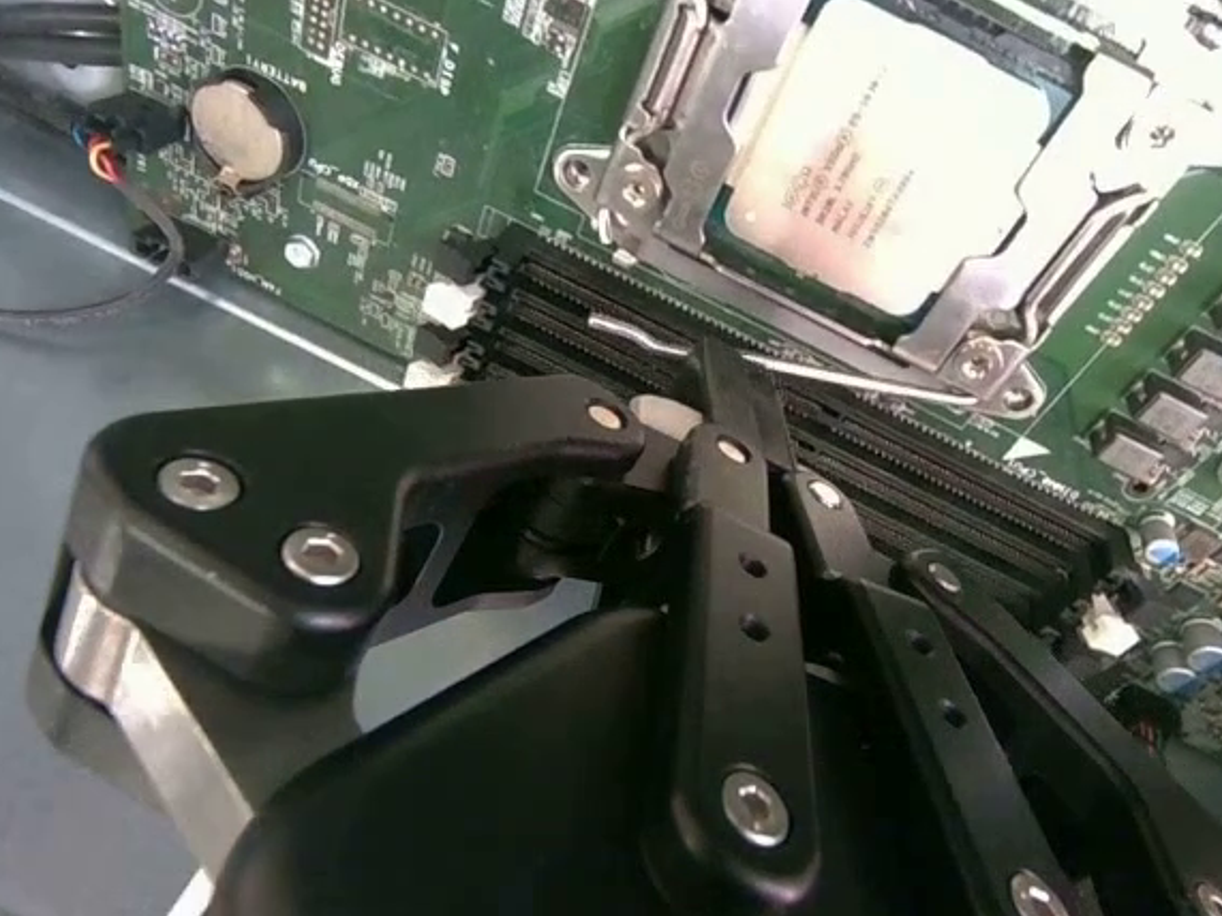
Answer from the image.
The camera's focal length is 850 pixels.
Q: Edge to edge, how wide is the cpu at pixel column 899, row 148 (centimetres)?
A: approximately 4.4 cm
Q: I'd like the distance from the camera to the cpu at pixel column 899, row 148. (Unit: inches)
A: approximately 5.3 in
